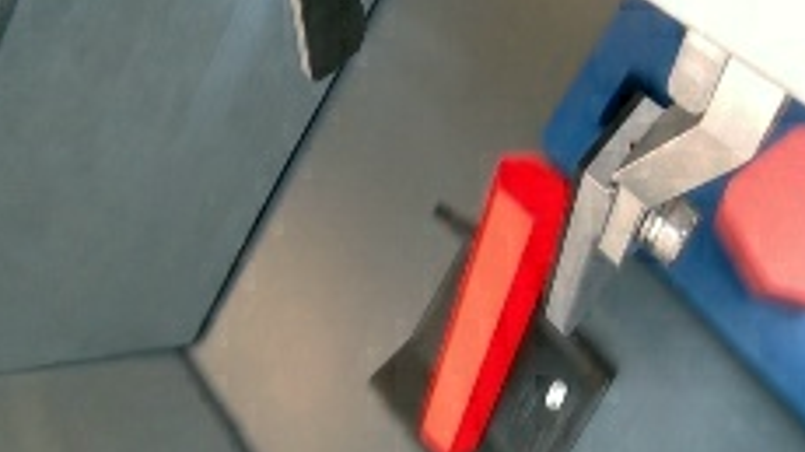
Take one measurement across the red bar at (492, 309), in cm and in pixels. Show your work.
Actual size ≈ 3.8 cm
Edge pixels: (458, 298), (528, 321)
Size in pixels = √((528 − 458)² + (321 − 298)²) = 74 px
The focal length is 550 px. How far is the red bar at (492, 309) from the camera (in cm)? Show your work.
Depth = focal length × actual size ÷ size in pixels = 550 × 3.8 ÷ 74 = 28.2 cm
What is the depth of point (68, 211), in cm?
42.4
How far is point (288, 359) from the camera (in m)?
0.439
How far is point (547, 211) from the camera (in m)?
0.253
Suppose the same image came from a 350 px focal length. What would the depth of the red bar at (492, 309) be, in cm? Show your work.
Depth = focal length × actual size ÷ size in pixels = 350 × 3.8 ÷ 74 = 18.0 cm
